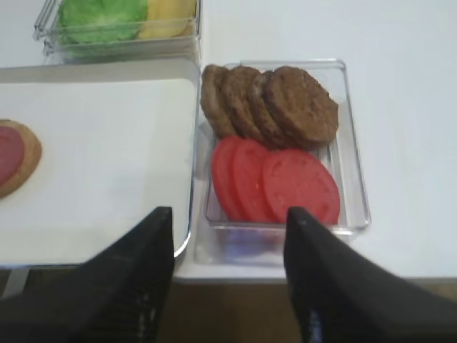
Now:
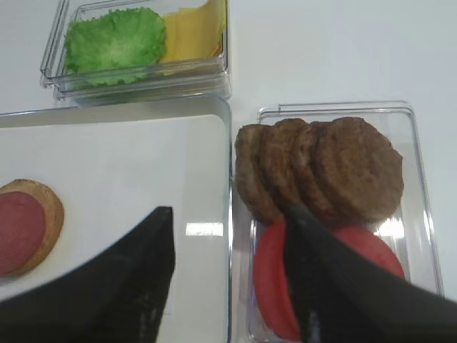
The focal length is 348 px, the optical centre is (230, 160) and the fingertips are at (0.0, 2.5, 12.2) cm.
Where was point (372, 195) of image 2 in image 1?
[312, 124]
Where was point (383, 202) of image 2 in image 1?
[321, 131]
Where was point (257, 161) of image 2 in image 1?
[219, 89]
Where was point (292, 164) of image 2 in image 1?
[248, 96]
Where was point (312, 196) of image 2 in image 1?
[263, 118]
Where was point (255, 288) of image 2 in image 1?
[213, 177]
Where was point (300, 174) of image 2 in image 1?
[254, 102]
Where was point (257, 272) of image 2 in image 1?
[215, 165]
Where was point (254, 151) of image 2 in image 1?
[217, 81]
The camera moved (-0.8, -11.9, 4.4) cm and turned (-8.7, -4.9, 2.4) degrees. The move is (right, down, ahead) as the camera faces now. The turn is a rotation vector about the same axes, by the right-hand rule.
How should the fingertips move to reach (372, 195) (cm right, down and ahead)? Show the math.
In image 1: (312, 124)
Lens distortion: small
Corrected for the turn = (312, 124) rotated by (8.7, 4.9, -2.4) degrees = (344, 63)
Disparity in y = 63 - 195 = -132 px
Pixels from centre = 63 - 160 = -97 px
Depth = (focal length * move down - pixels from centre * move ahead) / disparity = (348 * (-11.9) - (-97) * 4.4) / (-132) = (-4141.2 - (-426.8)) / (-132) = -3714.4 / (-132) = 28.1 cm
Right of the camera = (x - centre x) * depth / focal length = (372 - 230) * 28.1 / 348 = 11.5 cm
Down from the camera = (y - centre y) * depth / focal length = (195 - 160) * 28.1 / 348 = 2.8 cm
Offset = (right, down, depth) - fingertips = (11.5, 2.8, 28.1) - (0.0, 2.5, 12.2) = (11.5, 0.3, 15.9) cm
Between the fingers? no
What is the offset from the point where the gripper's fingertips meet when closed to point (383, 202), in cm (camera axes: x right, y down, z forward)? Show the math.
In image 1: (321, 131)
Lens distortion: small
Corrected for the turn = (321, 131) rotated by (8.7, 4.9, -2.4) degrees = (354, 70)
Disparity in y = 70 - 202 = -132 px
Pixels from centre = 70 - 160 = -90 px
Depth = (focal length * move down - pixels from centre * move ahead) / disparity = (348 * (-11.9) - (-90) * 4.4) / (-132) = (-4141.2 - (-396)) / (-132) = -3745.2 / (-132) = 28.4 cm
Right of the camera = (x - centre x) * depth / focal length = (383 - 230) * 28.4 / 348 = 12.5 cm
Down from the camera = (y - centre y) * depth / focal length = (202 - 160) * 28.4 / 348 = 3.4 cm
Offset = (right, down, depth) - fingertips = (12.5, 3.4, 28.4) - (0.0, 2.5, 12.2) = (12.5, 0.9, 16.2) cm
Between the fingers? no
